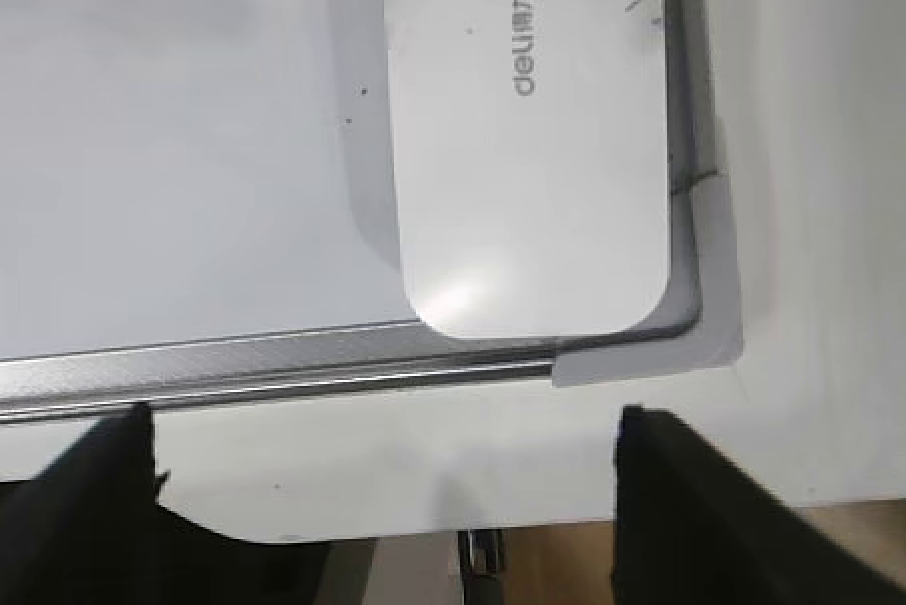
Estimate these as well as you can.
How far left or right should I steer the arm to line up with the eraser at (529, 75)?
Right 3.5 centimeters.
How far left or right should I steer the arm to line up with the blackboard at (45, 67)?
Left 8.5 centimeters.
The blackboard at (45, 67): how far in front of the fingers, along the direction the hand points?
~16.2 centimeters.
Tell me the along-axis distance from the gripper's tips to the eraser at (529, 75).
~11.3 centimeters.
